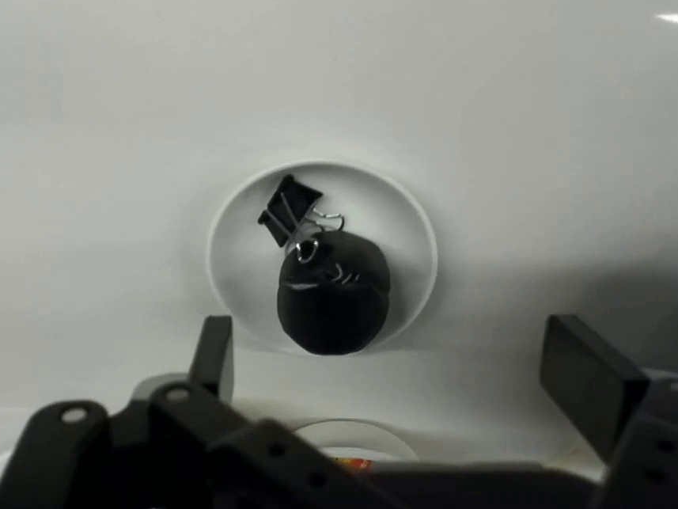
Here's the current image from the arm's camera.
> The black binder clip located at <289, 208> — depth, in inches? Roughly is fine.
11 inches
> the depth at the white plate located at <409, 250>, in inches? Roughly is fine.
12 inches
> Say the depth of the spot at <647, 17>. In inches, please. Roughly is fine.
10 inches
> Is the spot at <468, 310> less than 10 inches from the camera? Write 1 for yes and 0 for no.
0
